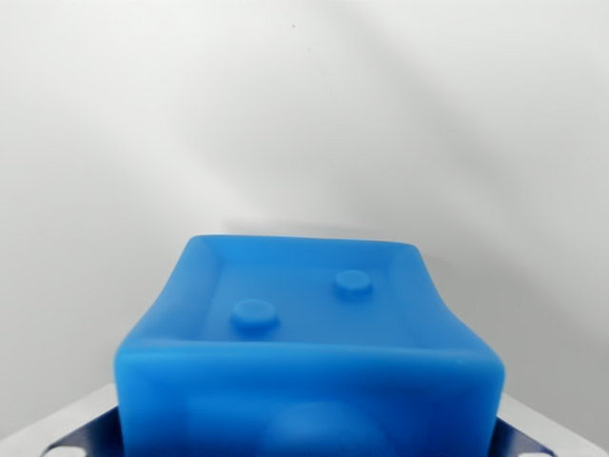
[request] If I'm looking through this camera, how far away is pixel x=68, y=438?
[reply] 7.8cm.
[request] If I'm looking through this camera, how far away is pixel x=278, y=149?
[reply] 12.8cm.
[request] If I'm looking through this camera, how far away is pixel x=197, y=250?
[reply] 10.3cm.
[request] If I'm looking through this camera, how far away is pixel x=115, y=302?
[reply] 14.1cm.
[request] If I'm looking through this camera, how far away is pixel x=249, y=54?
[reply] 12.1cm.
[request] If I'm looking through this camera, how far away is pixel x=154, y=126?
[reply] 12.6cm.
